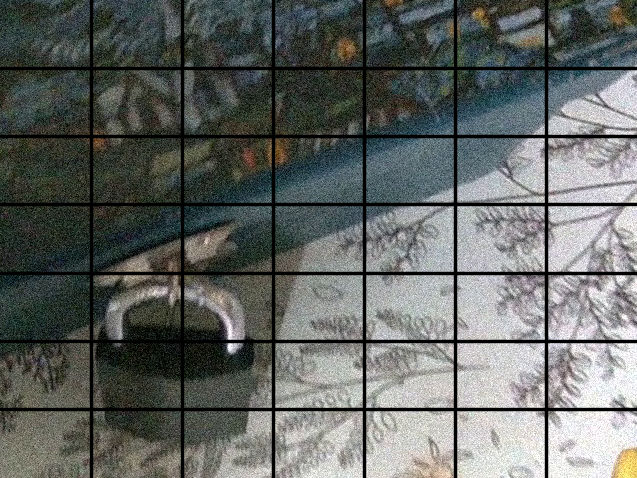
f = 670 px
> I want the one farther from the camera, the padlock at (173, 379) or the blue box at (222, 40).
the padlock
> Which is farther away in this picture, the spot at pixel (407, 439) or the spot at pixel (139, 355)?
the spot at pixel (407, 439)
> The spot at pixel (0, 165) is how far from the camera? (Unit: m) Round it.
0.09 m
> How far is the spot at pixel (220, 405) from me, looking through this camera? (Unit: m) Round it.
0.13 m
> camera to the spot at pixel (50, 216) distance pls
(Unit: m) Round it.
0.08 m
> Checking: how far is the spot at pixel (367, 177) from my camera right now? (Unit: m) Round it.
0.10 m
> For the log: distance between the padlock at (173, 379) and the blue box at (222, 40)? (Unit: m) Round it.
0.07 m
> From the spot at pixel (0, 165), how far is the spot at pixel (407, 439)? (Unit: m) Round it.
0.11 m
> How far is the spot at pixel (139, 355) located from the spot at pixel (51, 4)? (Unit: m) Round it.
0.07 m
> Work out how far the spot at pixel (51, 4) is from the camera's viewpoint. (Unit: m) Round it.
0.09 m
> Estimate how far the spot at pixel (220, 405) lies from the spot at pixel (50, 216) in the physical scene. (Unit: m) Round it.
0.06 m
